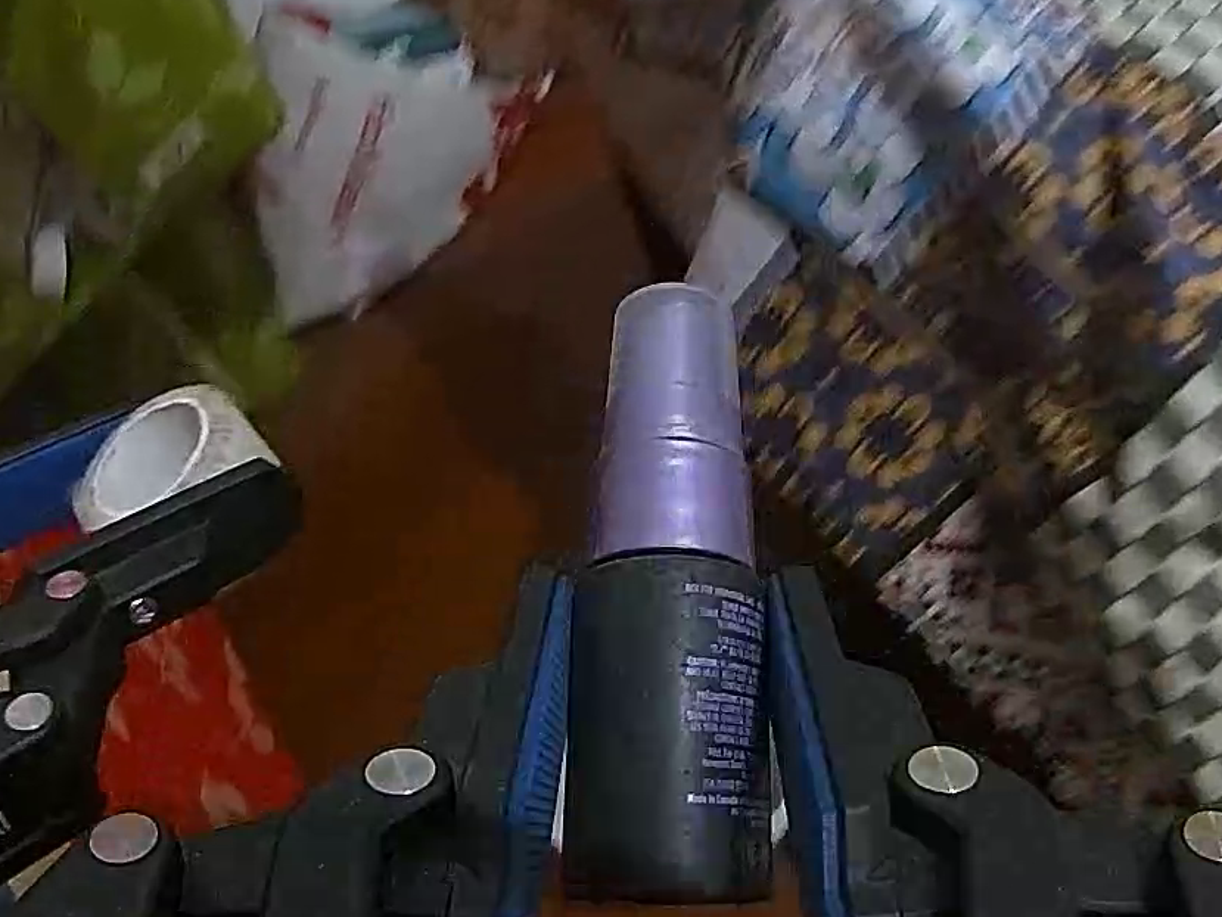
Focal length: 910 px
the purple-capped spray bottle, width
(A) 0.023 m
(B) 0.013 m
(A)
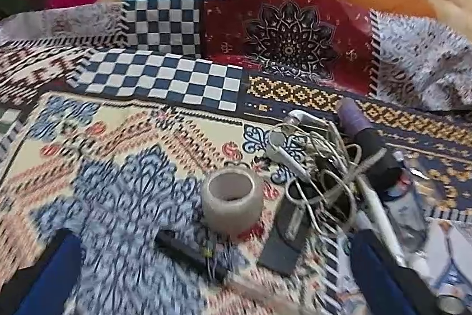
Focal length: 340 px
the tape roll, width
(A) 0.078 m
(B) 0.169 m
(C) 0.036 m
(C)
